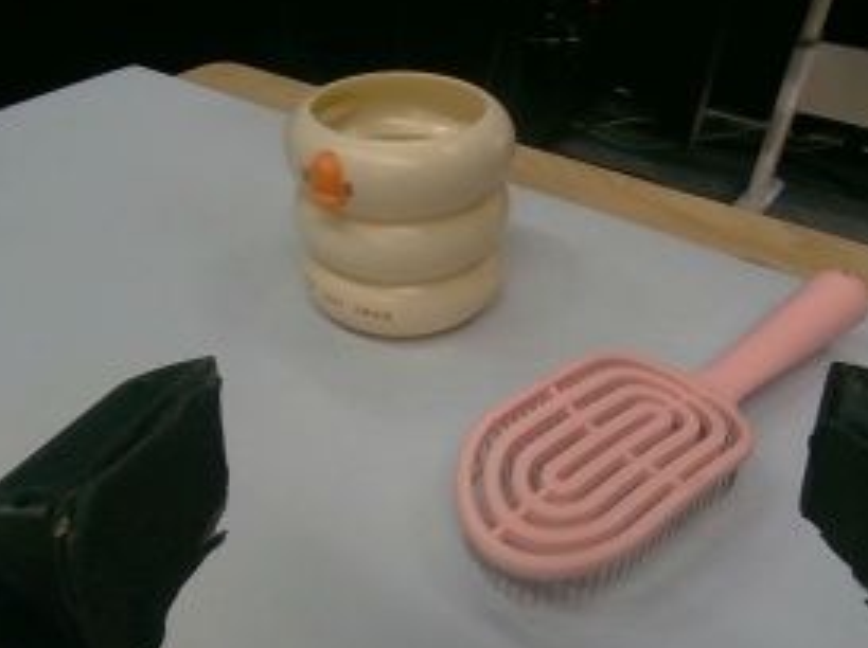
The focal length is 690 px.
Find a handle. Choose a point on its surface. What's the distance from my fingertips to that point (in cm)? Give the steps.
Where the fingertips would meet: at (498, 398), depth ~ 11.2 cm
Handle: at (825, 306), depth ~ 30.6 cm
Ahead = object depth - fingertip depth = 30.6 - 11.2 = 19.4 cm
Right of the fingertips ~ 16.0 cm
Down from the fingertips ~ -2.9 cm
Straight-line distance = sqrt(ahead**2 + right**2 + down**2) = sqrt(19.4**2 + 16.0**2 + (-2.9)**2) = 25.3 cm
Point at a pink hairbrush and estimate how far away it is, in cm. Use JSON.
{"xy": [615, 446], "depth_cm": 24.4}
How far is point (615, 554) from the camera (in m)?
0.21
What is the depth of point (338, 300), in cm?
32.4
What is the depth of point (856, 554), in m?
0.08
